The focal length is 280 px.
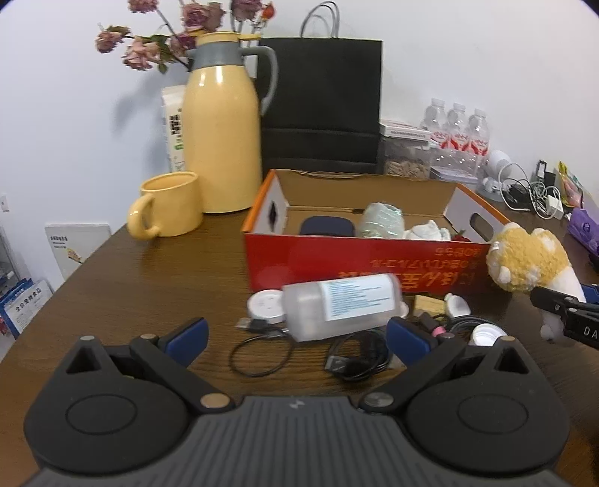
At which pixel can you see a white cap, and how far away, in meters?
[265, 306], 0.253 meters

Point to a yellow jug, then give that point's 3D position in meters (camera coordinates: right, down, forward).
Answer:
[223, 124], at (-0.116, -0.195, 0.394)

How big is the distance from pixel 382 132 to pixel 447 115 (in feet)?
0.824

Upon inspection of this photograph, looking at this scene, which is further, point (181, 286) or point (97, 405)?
point (181, 286)

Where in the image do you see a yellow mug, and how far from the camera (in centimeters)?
[169,206], 36.7 centimeters

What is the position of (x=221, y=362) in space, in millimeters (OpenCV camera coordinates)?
(-62, 91, 208)

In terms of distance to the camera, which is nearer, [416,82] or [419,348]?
[419,348]

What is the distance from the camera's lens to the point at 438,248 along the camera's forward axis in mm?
242

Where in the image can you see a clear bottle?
(343,305)

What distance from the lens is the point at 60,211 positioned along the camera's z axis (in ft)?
2.543

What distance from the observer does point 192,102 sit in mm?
375

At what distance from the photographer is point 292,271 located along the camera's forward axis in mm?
263

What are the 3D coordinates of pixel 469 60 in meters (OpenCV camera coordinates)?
(0.437, -0.481, 0.488)

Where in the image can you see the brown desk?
(124, 300)

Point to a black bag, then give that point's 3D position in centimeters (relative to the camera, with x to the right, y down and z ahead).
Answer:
(322,109), at (4.9, -28.0, 50.7)

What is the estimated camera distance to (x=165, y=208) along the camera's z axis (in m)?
0.367

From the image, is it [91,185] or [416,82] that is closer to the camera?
[416,82]

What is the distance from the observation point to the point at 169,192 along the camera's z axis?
0.358 metres

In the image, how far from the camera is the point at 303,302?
0.619 ft

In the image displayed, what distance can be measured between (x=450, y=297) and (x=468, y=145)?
50.6 centimetres

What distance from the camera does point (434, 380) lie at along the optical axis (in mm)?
68

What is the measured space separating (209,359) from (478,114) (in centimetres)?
75.1

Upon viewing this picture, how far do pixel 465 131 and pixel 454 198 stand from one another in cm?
27.6
